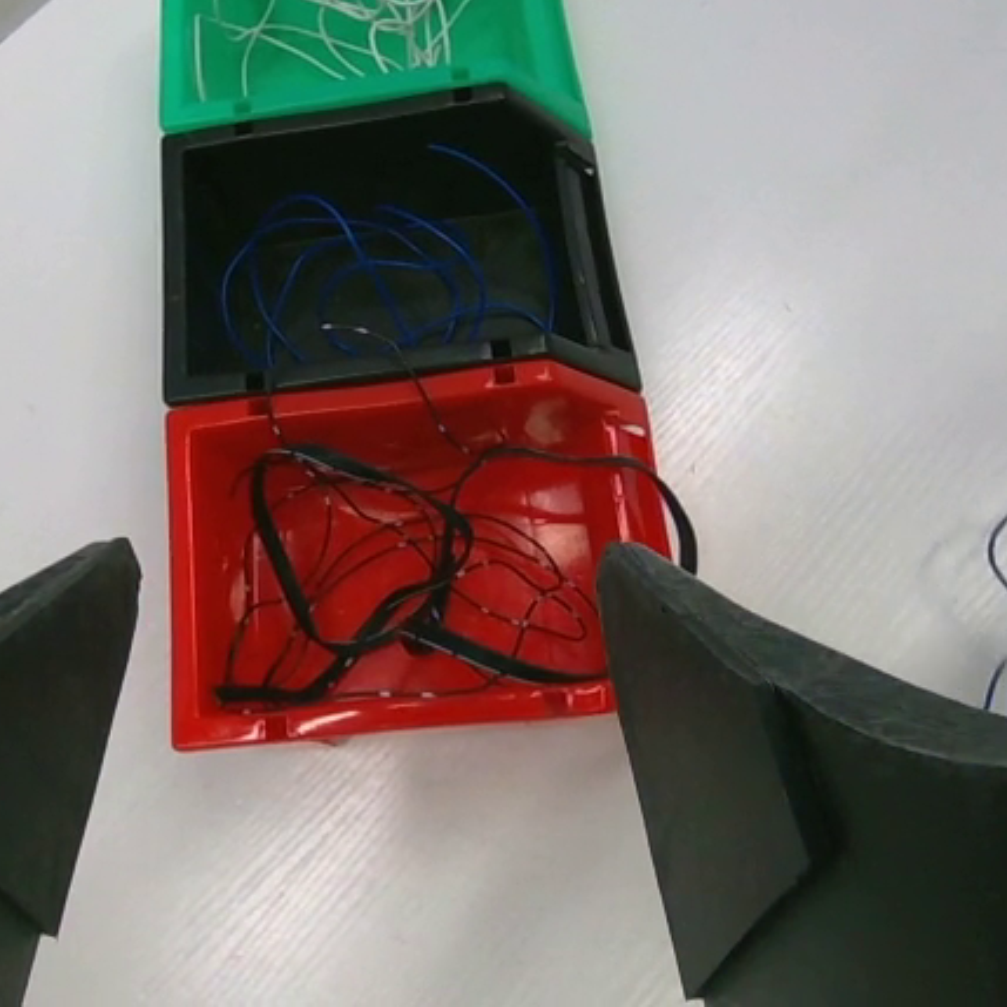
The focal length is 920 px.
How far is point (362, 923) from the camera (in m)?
0.344
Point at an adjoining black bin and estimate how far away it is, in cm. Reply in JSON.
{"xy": [365, 160], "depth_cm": 38.7}
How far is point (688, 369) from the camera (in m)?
0.398
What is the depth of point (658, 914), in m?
0.334
